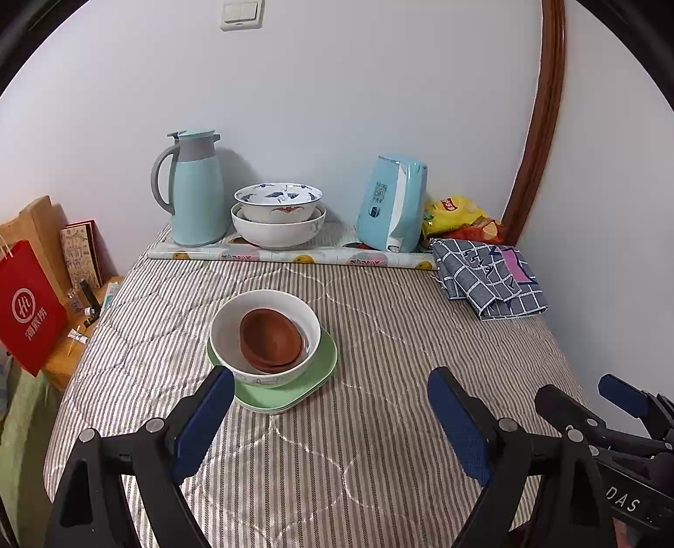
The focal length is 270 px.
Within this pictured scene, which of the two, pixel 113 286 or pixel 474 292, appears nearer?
pixel 474 292

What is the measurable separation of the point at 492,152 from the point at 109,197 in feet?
3.514

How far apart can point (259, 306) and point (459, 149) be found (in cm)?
62.8

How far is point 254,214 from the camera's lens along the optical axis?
47.4 cm

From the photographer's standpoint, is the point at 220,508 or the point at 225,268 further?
the point at 225,268

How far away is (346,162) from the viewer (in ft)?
1.976

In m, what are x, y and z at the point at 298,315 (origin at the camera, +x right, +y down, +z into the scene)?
(-0.046, 0.050, 0.316)

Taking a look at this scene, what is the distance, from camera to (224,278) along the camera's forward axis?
45.0 cm

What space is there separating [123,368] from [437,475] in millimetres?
430

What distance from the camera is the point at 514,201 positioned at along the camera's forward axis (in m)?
0.674

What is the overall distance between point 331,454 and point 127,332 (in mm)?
347

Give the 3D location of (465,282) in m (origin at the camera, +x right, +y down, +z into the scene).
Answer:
(0.235, 0.012, 0.455)

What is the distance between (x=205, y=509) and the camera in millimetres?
163

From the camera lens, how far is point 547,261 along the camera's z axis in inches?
23.17

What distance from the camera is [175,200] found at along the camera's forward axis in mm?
452

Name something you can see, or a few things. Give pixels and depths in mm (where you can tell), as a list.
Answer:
- larger white bowl [274,231]: 465 mm
- red bag [25,307]
- teal jug [195,189]: 454 mm
- folded checked cloth [488,280]
- blue kettle [392,202]: 514 mm
- snack bag [454,212]: 600 mm

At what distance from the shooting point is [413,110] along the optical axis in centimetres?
53.8

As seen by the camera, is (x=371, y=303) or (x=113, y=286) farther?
(x=113, y=286)
